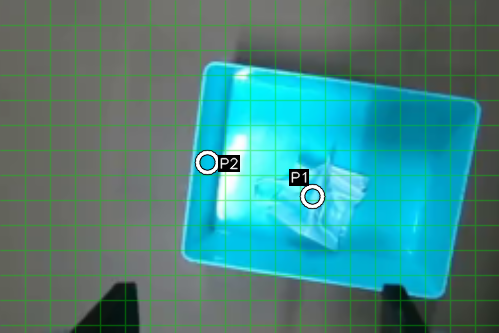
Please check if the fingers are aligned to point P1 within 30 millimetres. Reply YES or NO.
NO
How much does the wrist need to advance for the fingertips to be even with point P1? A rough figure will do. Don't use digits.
three hundred seventy-six millimetres
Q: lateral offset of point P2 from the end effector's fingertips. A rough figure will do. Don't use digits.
left by ninety-eight millimetres
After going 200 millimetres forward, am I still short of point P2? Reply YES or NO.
YES
